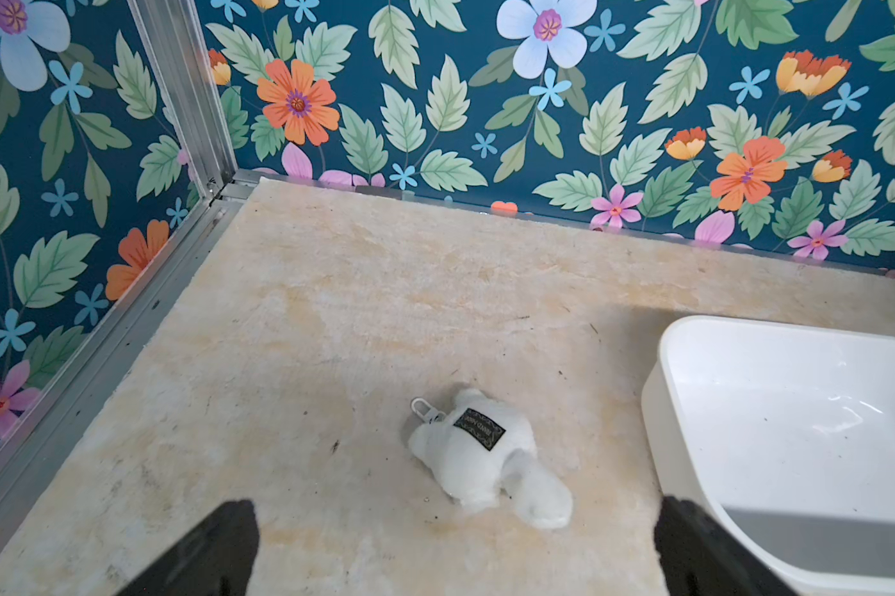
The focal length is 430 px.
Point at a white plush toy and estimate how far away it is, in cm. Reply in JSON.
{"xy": [486, 456], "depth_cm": 25.6}
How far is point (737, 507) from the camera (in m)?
0.294
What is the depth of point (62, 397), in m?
0.340
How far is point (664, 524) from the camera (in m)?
0.093
